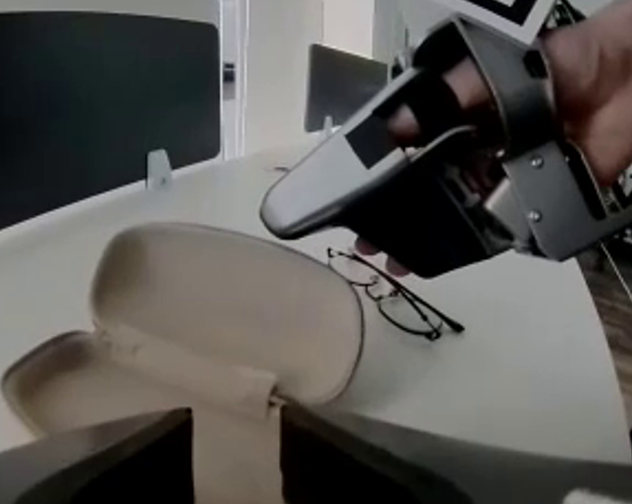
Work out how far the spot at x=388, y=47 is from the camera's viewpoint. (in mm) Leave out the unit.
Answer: 1758
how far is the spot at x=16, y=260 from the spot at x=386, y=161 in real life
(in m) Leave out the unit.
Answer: 0.363
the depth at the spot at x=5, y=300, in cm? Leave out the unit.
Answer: 20.7
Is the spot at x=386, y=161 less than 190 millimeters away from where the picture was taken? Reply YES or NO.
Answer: YES
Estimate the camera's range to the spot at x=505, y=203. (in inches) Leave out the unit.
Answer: 5.8
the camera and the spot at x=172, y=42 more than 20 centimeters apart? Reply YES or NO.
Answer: YES
